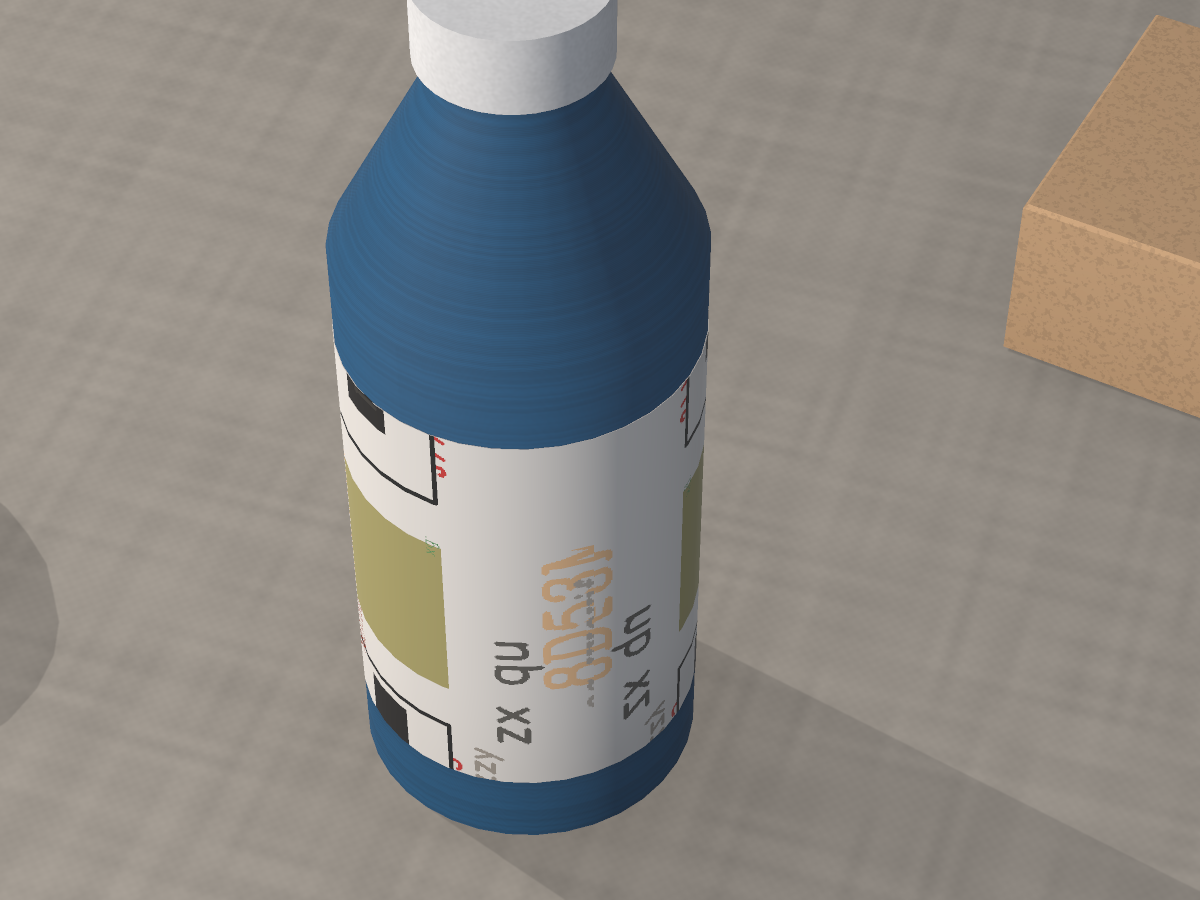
[request] Please report the distance between the lens and the bottle at (523, 421).
[reply] around 422mm
[request] Is it the point at (1011, 330) or the point at (513, 714) that's farther from the camera?
[reply] the point at (1011, 330)
[request] Camera distance of the point at (537, 334)?
[reply] around 413mm
[request] Can you tell how far the point at (670, 163) is from the camera?
[reply] around 429mm
[request] How much farther than the point at (502, 400) is the point at (1030, 646) from the camera?
[reply] around 107mm
[request] What's the z-distance of the point at (981, 362) from the camera?
[reply] around 579mm
